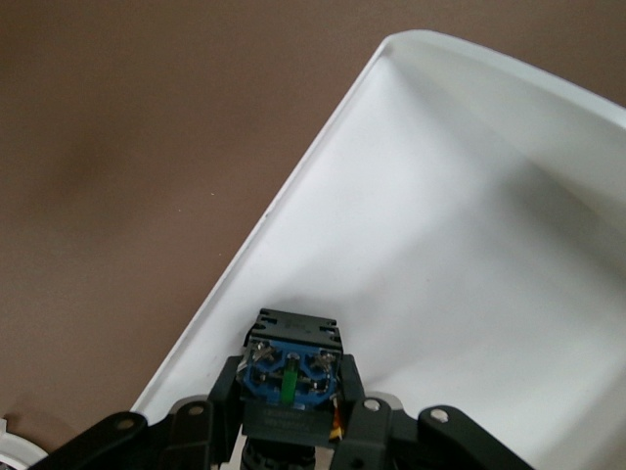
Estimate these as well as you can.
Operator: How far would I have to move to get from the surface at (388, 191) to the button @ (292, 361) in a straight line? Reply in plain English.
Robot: Just about 2.9 in.
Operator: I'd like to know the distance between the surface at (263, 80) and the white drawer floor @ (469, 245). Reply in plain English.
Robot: They're about 10.1 in apart.
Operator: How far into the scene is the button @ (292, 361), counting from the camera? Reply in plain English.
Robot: Close to 5.0 in.
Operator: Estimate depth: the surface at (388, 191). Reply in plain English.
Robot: Approximately 5.9 in.
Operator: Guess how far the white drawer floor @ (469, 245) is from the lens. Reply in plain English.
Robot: Somewhere near 6.2 in.
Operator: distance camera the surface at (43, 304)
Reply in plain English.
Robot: I'd estimate 14.6 in.
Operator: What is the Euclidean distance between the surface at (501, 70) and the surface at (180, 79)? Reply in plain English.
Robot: ~11.9 in
